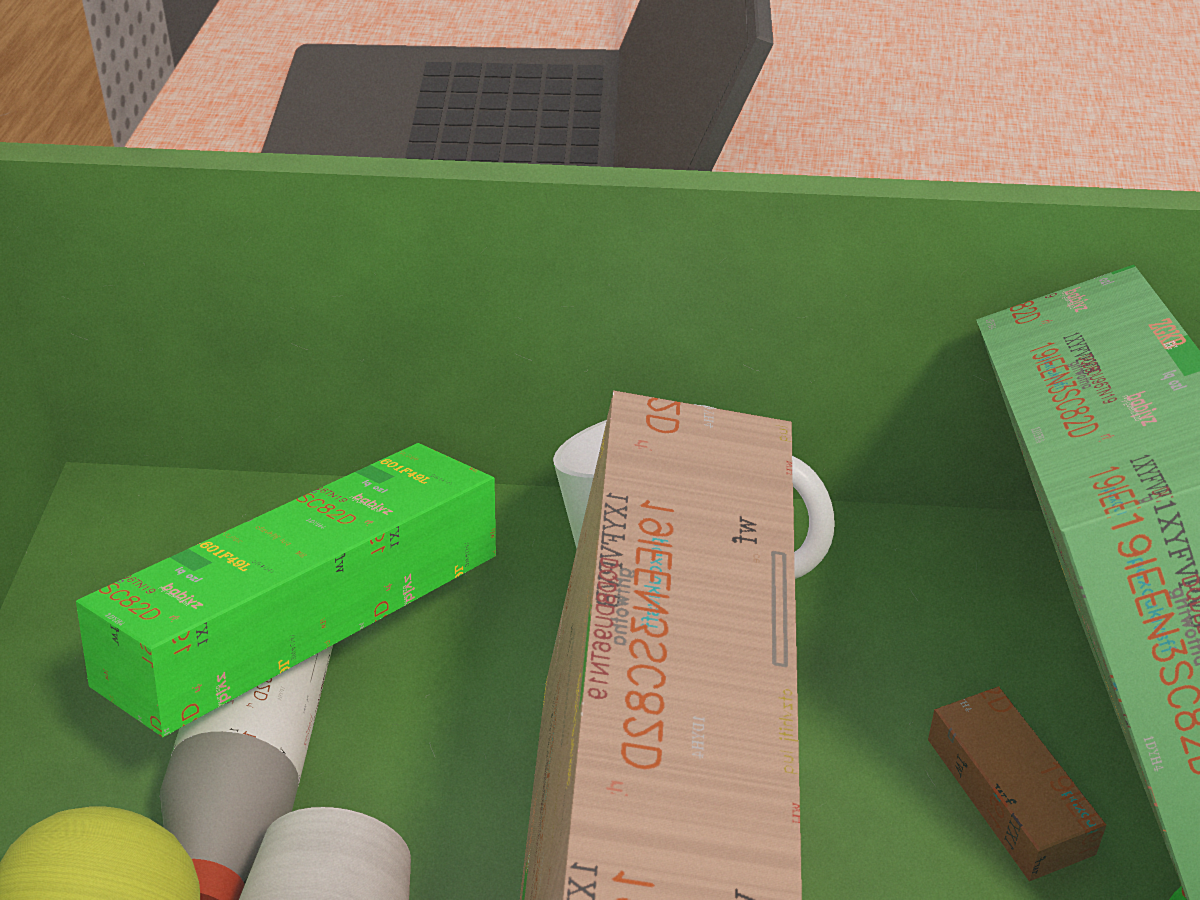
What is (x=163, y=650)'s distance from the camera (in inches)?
22.72

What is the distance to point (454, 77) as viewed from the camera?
1.05m

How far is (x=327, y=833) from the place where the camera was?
570mm

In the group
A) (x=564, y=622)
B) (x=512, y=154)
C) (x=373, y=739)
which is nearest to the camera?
(x=564, y=622)

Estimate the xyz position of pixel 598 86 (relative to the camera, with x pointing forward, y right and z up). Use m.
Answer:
(1.038, -0.001, 0.223)

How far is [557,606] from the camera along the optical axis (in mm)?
733

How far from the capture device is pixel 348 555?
2.074 feet

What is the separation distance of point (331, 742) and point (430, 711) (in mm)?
42

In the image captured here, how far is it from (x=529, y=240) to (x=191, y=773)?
0.25 meters

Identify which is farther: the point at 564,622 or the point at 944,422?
the point at 944,422

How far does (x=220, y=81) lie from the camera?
1067mm

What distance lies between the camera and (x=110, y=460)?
79.8 cm

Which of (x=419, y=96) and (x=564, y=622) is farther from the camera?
(x=419, y=96)

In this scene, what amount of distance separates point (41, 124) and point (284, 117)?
0.36 metres

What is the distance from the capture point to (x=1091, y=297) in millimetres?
660

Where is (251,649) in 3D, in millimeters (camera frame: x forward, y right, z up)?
(609, -125, -72)

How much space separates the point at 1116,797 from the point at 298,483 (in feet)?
1.26

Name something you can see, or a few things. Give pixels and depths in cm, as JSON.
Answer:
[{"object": "box", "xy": [284, 586], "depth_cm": 61.2}]
